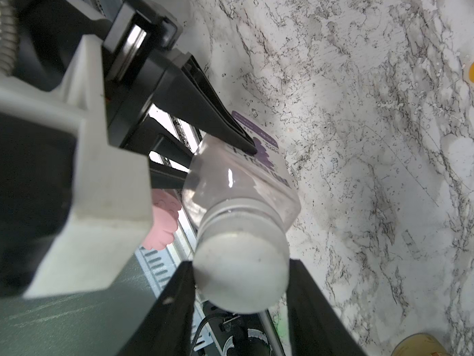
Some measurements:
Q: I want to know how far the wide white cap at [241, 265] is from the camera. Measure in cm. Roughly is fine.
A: 9 cm
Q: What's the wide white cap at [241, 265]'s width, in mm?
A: 36 mm
